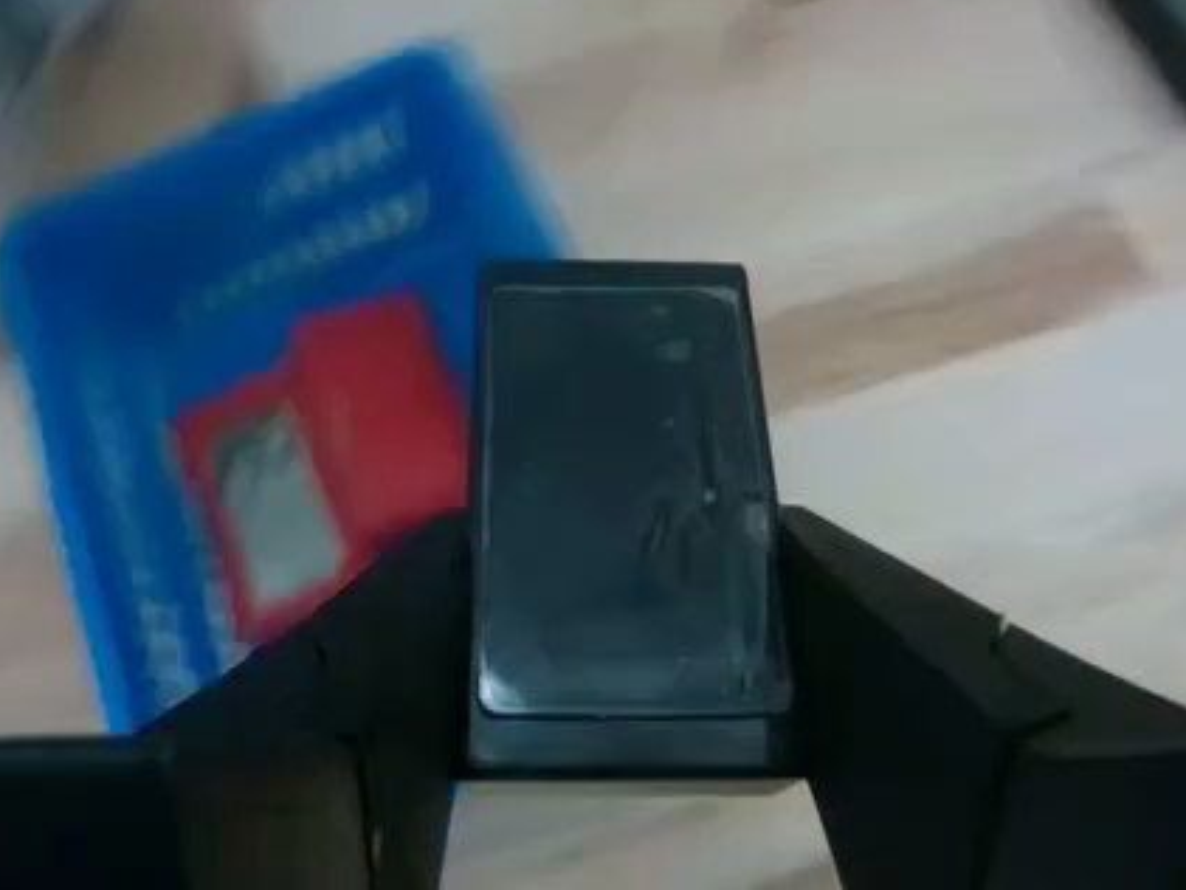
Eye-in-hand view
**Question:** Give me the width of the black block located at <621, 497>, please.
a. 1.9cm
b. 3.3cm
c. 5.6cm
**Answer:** b. 3.3cm

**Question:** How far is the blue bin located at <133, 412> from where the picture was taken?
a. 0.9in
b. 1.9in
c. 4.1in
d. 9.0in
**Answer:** d. 9.0in

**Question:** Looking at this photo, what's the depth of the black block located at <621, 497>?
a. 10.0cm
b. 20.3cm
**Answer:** a. 10.0cm

